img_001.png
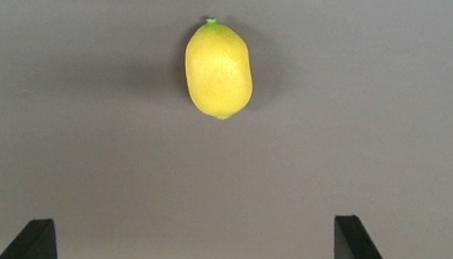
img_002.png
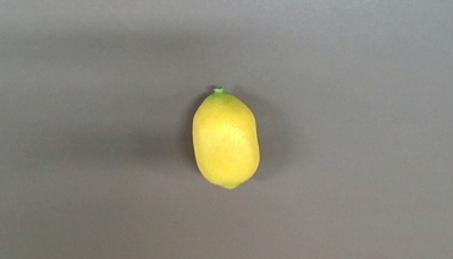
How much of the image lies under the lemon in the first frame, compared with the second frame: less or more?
more

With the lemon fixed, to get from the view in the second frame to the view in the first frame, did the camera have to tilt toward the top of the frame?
no

